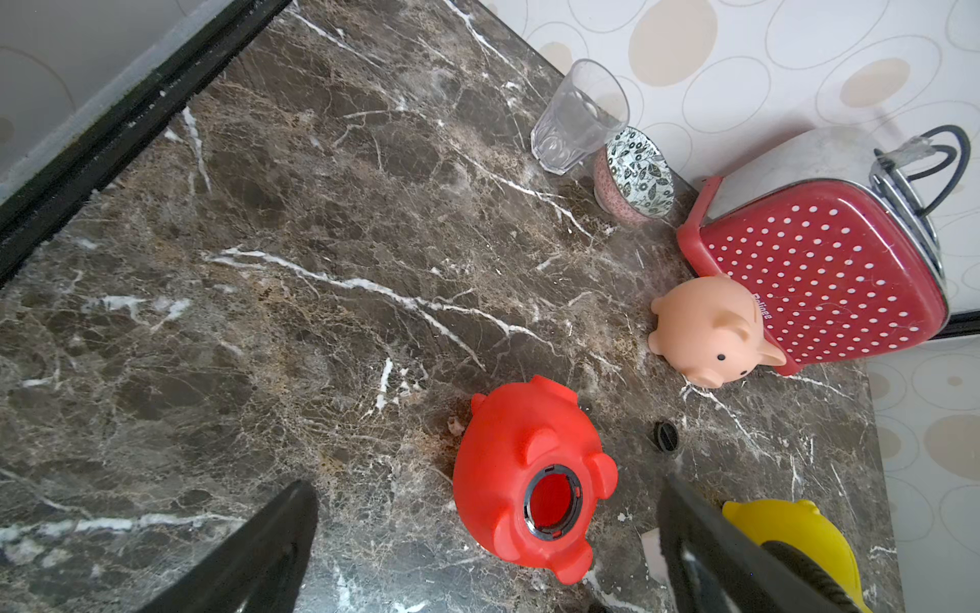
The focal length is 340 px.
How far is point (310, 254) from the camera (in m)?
0.284
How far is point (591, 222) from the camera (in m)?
0.444
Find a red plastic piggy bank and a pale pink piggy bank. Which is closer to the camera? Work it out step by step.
Red plastic piggy bank: at (532, 475), depth ≈ 21.7 cm
Pale pink piggy bank: at (709, 339), depth ≈ 36.2 cm
Depths: 21.7 < 36.2
Answer: red plastic piggy bank
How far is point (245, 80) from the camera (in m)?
0.295
